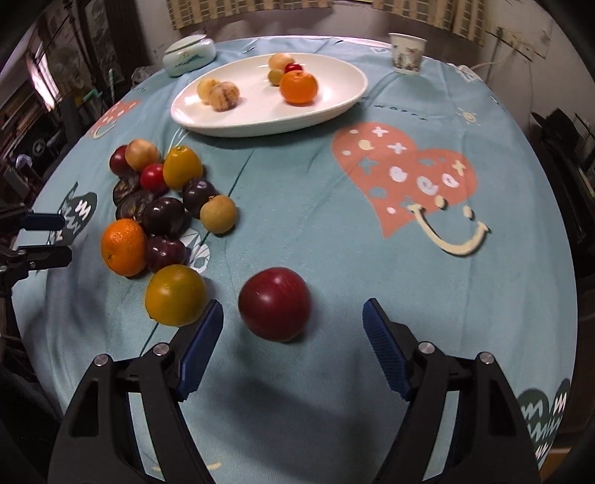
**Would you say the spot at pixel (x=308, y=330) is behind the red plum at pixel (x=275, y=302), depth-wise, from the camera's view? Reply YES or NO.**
YES

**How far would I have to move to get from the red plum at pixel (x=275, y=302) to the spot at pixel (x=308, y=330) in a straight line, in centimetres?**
3.7

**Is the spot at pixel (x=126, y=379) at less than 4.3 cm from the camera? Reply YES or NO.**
NO

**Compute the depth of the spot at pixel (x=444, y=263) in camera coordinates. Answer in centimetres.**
14.0

